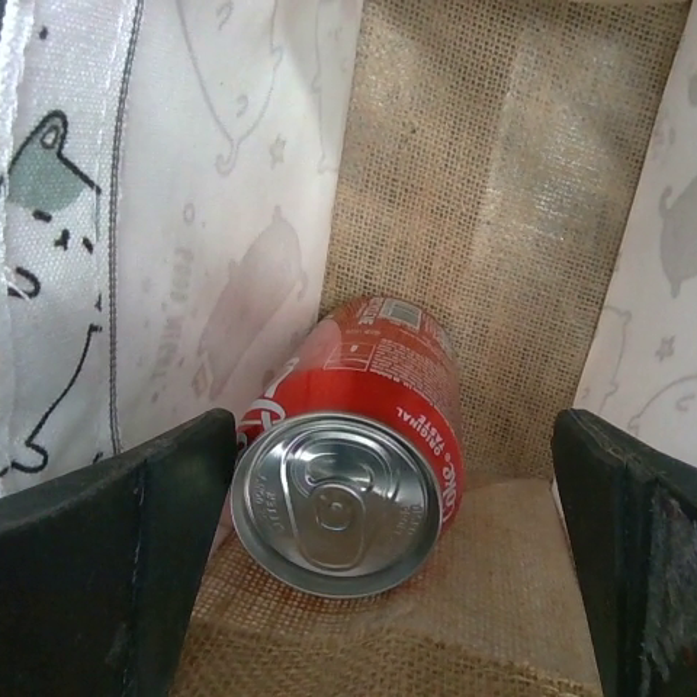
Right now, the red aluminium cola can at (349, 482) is 0.021 m from the gripper tips.
